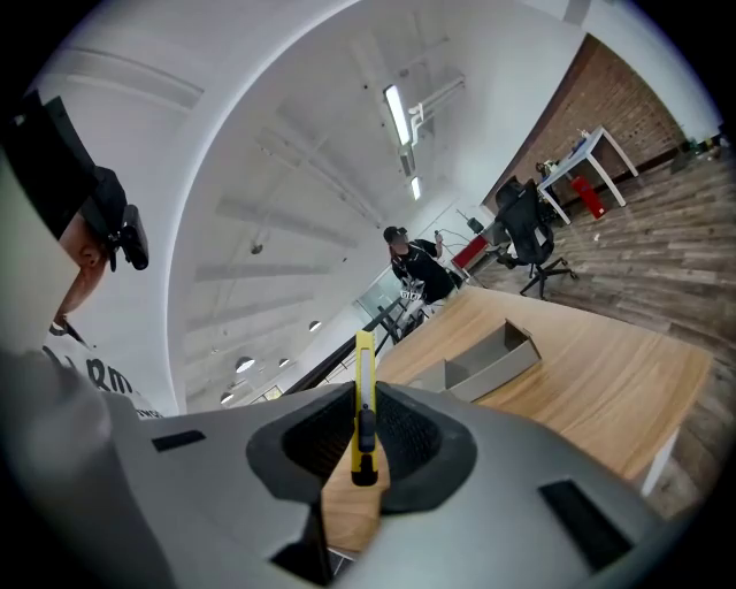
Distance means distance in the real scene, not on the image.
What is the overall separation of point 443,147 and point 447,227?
1940 mm

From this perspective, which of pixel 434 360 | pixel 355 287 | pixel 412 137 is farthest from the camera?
pixel 355 287

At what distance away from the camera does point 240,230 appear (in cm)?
215.1

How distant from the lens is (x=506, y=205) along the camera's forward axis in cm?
120.1

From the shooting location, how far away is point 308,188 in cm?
242.8

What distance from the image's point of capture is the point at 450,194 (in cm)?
414.3

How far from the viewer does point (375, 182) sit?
3219mm

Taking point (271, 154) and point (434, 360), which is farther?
point (271, 154)

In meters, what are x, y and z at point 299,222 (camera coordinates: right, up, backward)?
(-1.191, 1.316, -2.843)

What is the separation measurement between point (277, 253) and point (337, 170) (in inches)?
70.77

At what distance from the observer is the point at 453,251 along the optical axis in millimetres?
4126

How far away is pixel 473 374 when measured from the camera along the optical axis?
0.34 meters

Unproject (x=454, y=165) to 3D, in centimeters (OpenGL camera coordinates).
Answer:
(199.1, 298.7, -315.0)

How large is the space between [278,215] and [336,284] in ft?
8.78

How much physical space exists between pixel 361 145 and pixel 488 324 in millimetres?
3158

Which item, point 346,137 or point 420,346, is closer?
point 420,346

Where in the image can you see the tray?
(493, 360)

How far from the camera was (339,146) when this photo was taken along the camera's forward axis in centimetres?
211.0
